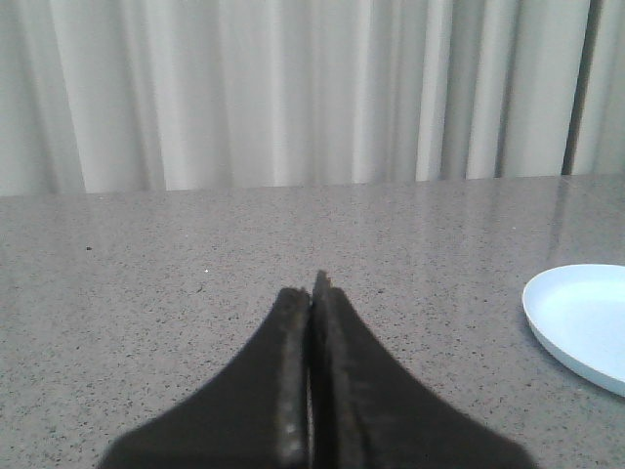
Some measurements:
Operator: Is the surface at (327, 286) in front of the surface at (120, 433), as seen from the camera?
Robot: Yes
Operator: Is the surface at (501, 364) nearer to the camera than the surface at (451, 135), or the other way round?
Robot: The surface at (501, 364)
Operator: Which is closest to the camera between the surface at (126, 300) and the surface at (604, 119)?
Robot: The surface at (126, 300)
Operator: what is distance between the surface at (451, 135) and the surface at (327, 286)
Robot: About 72.1 cm
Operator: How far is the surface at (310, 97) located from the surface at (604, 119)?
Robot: About 48.2 cm
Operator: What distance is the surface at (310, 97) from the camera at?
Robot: About 75.5 cm
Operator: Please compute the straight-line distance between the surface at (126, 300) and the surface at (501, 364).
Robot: About 34.7 cm
